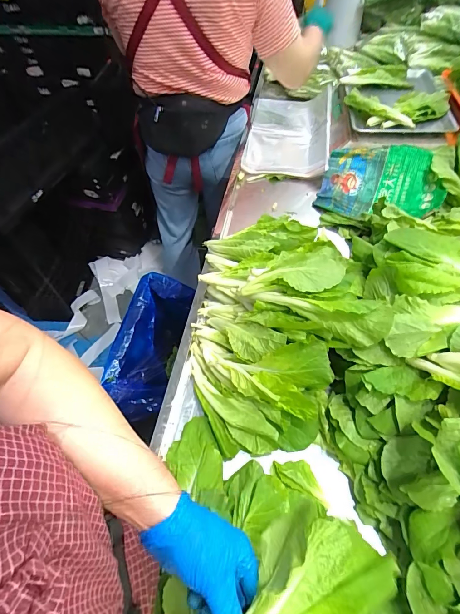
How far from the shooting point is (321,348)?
0.488 meters

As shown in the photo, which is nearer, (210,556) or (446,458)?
(210,556)

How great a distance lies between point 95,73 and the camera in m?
1.301

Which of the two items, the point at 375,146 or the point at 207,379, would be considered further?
the point at 375,146

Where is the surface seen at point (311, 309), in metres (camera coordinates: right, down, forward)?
(0.125, 0.003, 0.513)

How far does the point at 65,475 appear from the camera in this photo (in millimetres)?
253

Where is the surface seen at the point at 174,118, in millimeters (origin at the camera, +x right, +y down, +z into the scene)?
(-147, -498, 894)

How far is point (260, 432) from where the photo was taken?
497 mm

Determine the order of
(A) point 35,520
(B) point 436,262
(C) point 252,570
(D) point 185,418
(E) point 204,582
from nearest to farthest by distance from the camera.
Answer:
(A) point 35,520 < (E) point 204,582 < (C) point 252,570 < (B) point 436,262 < (D) point 185,418

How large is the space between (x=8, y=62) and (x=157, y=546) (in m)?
1.728

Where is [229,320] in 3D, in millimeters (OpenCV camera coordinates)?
(-1, 24, 603)

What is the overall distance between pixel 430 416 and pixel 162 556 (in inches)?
13.96

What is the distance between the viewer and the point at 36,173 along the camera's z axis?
1432 millimetres

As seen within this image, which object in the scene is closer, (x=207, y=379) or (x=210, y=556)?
(x=210, y=556)

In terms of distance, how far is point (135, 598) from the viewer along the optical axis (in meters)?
0.343

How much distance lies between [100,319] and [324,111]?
4.116ft

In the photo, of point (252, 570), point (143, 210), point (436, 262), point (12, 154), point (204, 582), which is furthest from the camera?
point (143, 210)

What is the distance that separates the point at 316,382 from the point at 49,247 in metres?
1.726

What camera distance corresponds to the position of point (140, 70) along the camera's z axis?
2.783 ft

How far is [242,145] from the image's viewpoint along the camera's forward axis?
1055 millimetres

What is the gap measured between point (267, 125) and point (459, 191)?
560 millimetres

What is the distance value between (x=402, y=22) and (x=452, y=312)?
1.092 metres

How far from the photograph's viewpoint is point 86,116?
144.6cm
